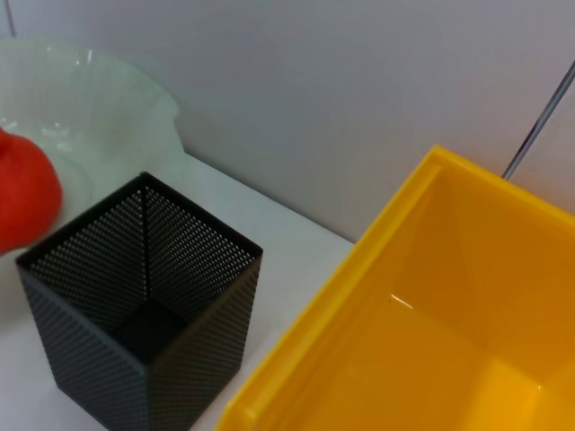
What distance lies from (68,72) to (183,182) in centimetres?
12.0

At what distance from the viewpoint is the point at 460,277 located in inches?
12.89

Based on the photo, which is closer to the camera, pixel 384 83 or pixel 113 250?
pixel 113 250

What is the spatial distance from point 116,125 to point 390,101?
0.696 feet

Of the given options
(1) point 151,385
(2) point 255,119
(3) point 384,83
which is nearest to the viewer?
(1) point 151,385

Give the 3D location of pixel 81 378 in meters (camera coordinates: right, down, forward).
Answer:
(-0.098, 0.075, 0.253)

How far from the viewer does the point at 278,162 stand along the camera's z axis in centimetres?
39.4

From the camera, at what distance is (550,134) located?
28.0cm

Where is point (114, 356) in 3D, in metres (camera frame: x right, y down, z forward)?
(-0.068, 0.053, 0.207)

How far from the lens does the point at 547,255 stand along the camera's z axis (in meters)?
0.29

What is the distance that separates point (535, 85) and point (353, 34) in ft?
0.32

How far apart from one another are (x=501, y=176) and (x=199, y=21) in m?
0.21

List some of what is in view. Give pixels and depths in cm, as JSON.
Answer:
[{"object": "yellow bin", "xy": [431, 341], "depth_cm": 34.8}]

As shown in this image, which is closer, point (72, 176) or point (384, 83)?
point (384, 83)

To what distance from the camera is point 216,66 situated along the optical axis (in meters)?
0.37

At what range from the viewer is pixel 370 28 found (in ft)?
0.97

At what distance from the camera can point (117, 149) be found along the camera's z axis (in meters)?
0.41

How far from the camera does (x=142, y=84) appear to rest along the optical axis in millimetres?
398
